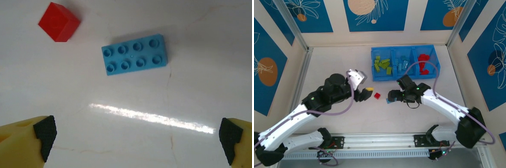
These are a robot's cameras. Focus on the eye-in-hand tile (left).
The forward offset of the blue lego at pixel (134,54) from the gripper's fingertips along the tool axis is 8.6 cm.
